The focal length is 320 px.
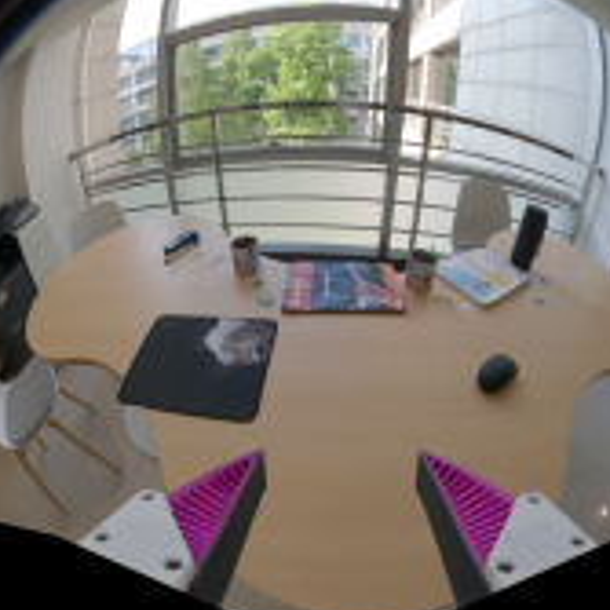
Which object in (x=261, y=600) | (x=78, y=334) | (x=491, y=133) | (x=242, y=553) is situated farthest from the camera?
(x=491, y=133)

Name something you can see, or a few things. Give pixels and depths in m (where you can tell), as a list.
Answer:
- small black mouse [498, 374]: 0.496 m
- white chair [5, 407]
- black speaker [527, 239]: 0.790 m
- round wooden table [352, 425]: 0.478 m
- black printer [5, 290]
- white book [483, 279]: 0.778 m

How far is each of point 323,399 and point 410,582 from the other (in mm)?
329

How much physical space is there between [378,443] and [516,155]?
6.827 feet

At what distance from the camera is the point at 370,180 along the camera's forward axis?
75.95 inches

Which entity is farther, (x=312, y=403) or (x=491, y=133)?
(x=491, y=133)

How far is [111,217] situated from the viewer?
145.7cm

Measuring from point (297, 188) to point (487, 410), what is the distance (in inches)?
72.57

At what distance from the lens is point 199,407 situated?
0.51 meters

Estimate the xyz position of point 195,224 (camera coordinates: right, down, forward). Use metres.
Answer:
(-0.412, -0.305, 1.123)

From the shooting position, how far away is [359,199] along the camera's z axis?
196.4 cm

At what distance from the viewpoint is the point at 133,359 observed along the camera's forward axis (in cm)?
60.3

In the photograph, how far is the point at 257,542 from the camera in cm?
33.5

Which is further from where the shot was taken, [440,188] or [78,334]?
[440,188]

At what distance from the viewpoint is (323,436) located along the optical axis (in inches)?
18.30

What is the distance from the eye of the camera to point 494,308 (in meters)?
0.69

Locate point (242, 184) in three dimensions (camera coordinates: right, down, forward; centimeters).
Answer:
(-42.8, -81.2, 201.6)

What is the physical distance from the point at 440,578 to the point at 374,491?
168 millimetres
